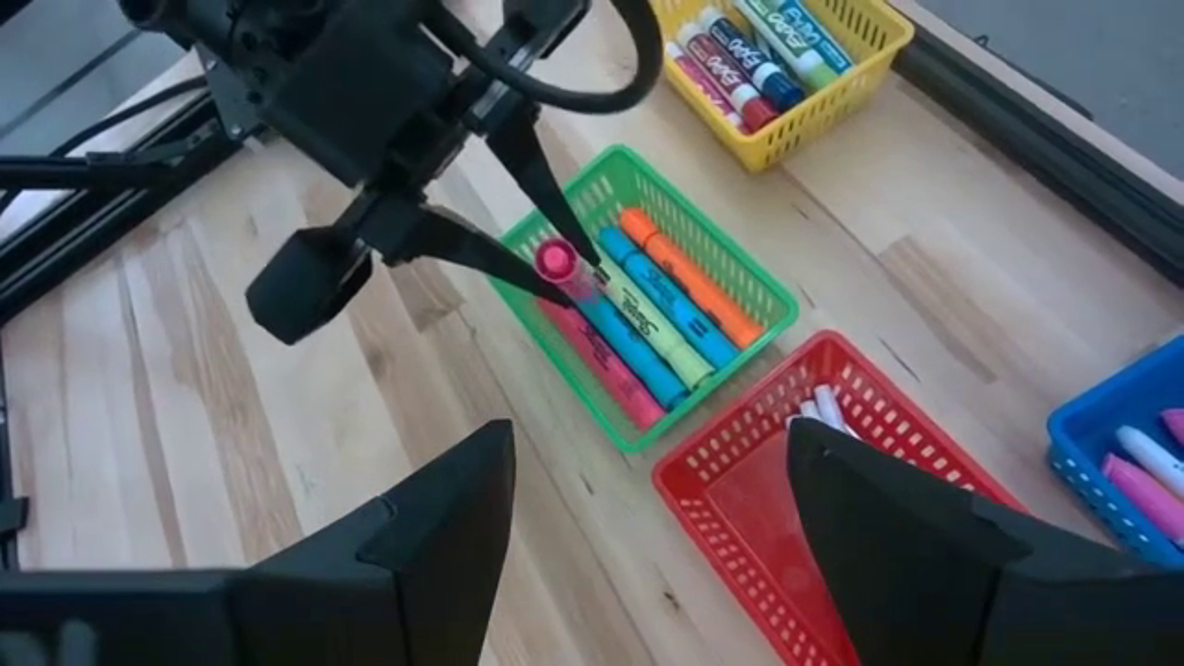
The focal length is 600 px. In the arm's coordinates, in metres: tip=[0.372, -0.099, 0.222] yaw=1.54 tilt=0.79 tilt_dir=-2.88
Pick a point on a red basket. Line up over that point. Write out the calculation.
Red basket: at (722, 480)
Where the gripper would land: (738, 532)
Offset right in the picture ≈ -0.007 m
Offset up in the picture ≈ 0.028 m
Picture right, in the arm's axes = (cos(yaw), sin(yaw)) = (cos(1.54), sin(1.54)) = (0.031, 1.000)
Picture up, in the arm's axes = (-sin(yaw), cos(yaw)) = (-1.000, 0.031)
Move = offset right × picture right + offset up × picture up = -0.007 × (0.031, 1.000) + 0.028 × (-1.000, 0.031) = (-0.028, -0.006) m
New position = tip + move = (0.372, -0.099) + (-0.028, -0.006) = (0.344, -0.105) m
Length of the move = √((-0.028)² + (-0.006)²) = 0.029 m
Lined up before moving (within 0.02 m)? 0.029 ≥ 0.02, so no
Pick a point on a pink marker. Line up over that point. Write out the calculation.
Pink marker: at (1157, 502)
Where the gripper would land: (738, 532)
Offset right in the picture ≈ 0.178 m
Offset up in the picture ≈ 0.007 m
Picture right, in the arm's axes = (cos(yaw), sin(yaw)) = (cos(1.54), sin(1.54)) = (0.031, 1.000)
Picture up, in the arm's axes = (-sin(yaw), cos(yaw)) = (-1.000, 0.031)
Move = offset right × picture right + offset up × picture up = 0.178 × (0.031, 1.000) + 0.007 × (-1.000, 0.031) = (-0.001, 0.178) m
New position = tip + move = (0.372, -0.099) + (-0.001, 0.178) = (0.371, 0.079) m
Length of the move = √((-0.001)² + 0.178²) = 0.178 m
Lined up before moving (within 0.02 m)? 0.178 ≥ 0.02, so no
